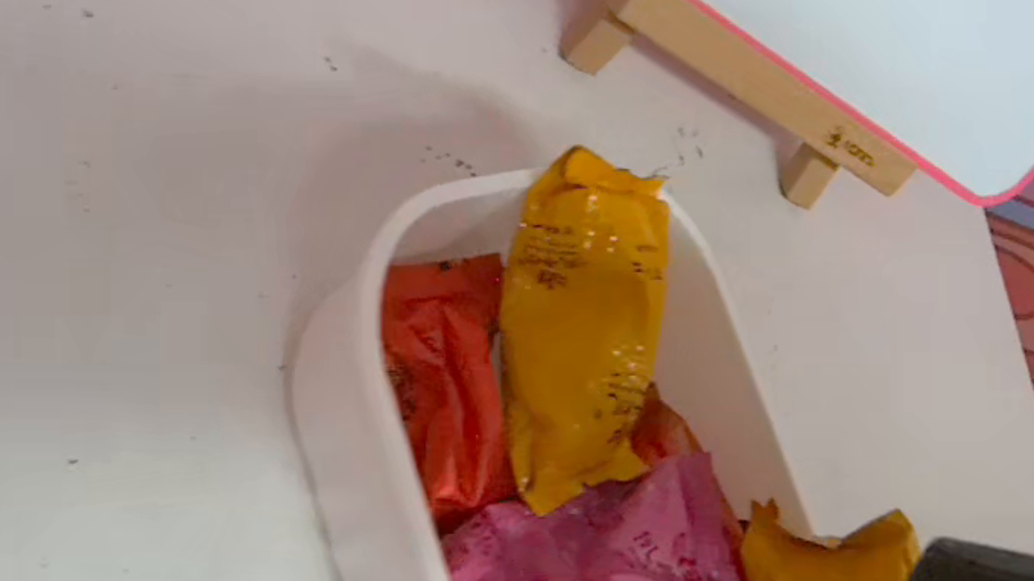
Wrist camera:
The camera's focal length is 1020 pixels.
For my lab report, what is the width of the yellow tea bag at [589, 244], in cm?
About 5.1 cm.
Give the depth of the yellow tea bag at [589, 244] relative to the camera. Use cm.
About 32.5 cm.
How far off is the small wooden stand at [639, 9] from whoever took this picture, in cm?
About 42.3 cm.
